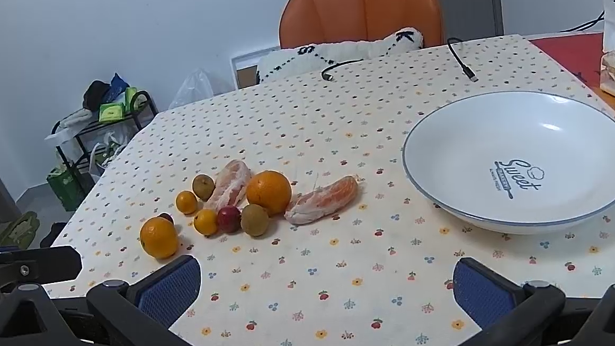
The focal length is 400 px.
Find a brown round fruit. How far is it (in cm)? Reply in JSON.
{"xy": [253, 218], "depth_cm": 34.2}
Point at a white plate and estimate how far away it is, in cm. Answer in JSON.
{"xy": [512, 162], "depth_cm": 34.1}
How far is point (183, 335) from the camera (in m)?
0.269
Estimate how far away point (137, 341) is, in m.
0.062
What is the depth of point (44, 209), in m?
2.177
